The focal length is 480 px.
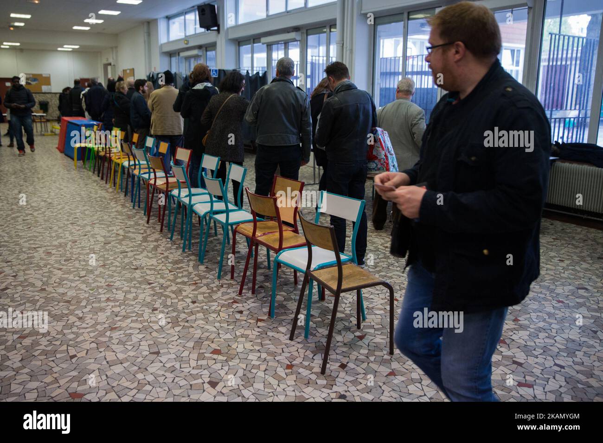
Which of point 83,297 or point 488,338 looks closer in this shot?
point 488,338

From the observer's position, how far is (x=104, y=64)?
21.4 meters

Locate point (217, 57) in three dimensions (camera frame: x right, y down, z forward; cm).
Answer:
(-215, -420, 1223)

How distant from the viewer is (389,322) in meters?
2.95

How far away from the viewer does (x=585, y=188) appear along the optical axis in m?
5.29

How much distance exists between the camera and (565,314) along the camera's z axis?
3125mm

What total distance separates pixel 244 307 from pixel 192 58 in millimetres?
12719

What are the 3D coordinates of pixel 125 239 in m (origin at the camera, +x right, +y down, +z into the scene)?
(-1.72, 0.18, 4.66)

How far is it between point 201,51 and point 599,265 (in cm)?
1197

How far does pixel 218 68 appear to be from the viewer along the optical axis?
11703mm

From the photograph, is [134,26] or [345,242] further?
[134,26]

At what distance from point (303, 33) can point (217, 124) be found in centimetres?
569

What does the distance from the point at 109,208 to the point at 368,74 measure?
4793mm

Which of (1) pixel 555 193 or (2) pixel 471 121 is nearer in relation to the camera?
(2) pixel 471 121

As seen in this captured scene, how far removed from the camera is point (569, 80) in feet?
18.8

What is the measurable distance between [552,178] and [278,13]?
6.93 meters

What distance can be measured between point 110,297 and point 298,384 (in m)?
1.69

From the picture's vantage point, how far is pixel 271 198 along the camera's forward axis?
9.91ft

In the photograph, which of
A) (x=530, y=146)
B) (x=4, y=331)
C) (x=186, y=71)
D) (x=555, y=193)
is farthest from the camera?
(x=186, y=71)

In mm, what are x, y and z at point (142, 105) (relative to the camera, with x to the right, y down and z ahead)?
(-2347, -1710, 7051)

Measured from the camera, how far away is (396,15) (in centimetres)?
760

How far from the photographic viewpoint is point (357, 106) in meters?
3.69
